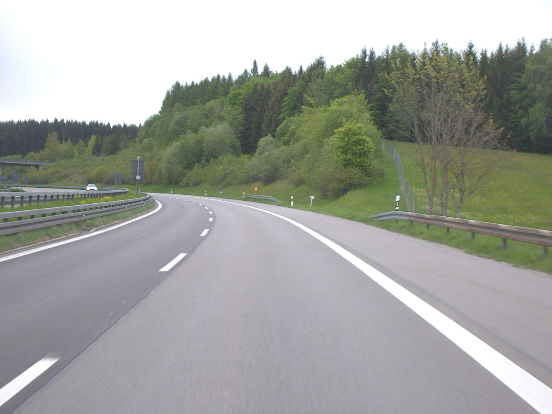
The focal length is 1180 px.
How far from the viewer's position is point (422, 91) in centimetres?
6180

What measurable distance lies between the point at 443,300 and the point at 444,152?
46.8 metres

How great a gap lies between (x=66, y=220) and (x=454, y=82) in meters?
28.8

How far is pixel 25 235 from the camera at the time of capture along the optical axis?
31.3m

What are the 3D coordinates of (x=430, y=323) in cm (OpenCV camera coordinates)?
(176, 133, 1353)

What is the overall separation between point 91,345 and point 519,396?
451 centimetres

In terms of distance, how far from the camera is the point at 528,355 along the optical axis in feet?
35.7

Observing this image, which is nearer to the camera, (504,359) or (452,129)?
(504,359)

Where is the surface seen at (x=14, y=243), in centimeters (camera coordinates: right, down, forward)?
(-638, 89, 2895)

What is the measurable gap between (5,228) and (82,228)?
1100 centimetres

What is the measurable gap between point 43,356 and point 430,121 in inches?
2071

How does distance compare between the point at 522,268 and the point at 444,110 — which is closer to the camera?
the point at 522,268

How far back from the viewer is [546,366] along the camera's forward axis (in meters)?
10.2

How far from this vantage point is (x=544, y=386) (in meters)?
9.21

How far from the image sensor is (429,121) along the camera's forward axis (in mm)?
61624

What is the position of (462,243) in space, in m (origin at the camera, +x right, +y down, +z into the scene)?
(5.14, 1.00, 32.52)

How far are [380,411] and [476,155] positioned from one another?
2050 inches

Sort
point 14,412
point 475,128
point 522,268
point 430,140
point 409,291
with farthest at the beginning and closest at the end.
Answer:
point 430,140 > point 475,128 > point 522,268 > point 409,291 > point 14,412

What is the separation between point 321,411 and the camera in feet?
26.9

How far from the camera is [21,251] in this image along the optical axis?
2891 cm

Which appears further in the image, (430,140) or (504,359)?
(430,140)

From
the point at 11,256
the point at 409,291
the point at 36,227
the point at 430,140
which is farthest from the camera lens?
the point at 430,140

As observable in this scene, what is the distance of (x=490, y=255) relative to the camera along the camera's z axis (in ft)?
90.4
